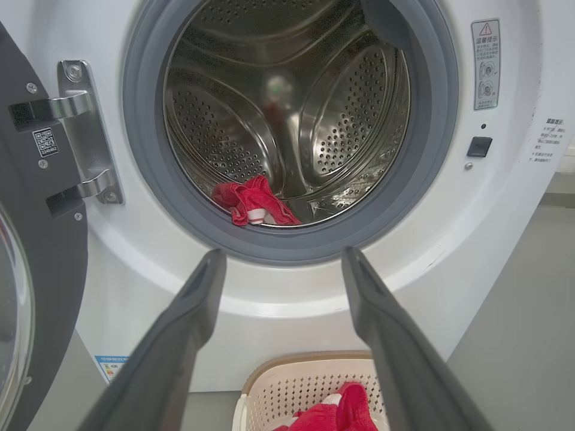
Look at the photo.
Not the pixel distance, the real one: how far is the spot at pixel (87, 100) from the spot at pixel (401, 224)?
a: 55.4 cm
b: 25.2 cm
c: 17.0 cm
d: 37.4 cm
d
Not the pixel distance, the real one: how far is the spot at pixel (270, 284) from the spot at pixel (571, 408)?
a: 100.0 cm
b: 147.4 cm
c: 46.0 cm
d: 67.8 cm
d
Not the pixel distance, the real one: how far is the spot at pixel (163, 172) from the spot at pixel (495, 133)?
a: 37.2 cm
b: 64.4 cm
c: 111.5 cm
d: 192.9 cm
a
Guess how far the spot at pixel (426, 61) is from the lens.
a: 60.9 cm
b: 278.9 cm
c: 28.5 cm
d: 130.4 cm
c
Out of the spot at pixel (401, 224) and the spot at pixel (571, 408), which is closer in?
a: the spot at pixel (571, 408)
b: the spot at pixel (401, 224)
b
What's the distance to the spot at pixel (495, 133) from the camera position?
a: 60.9 cm
b: 114.1 cm
c: 17.4 cm
d: 32.6 cm
d
The spot at pixel (87, 100) or the spot at pixel (270, 284), which one's closer?
a: the spot at pixel (87, 100)
b: the spot at pixel (270, 284)
a
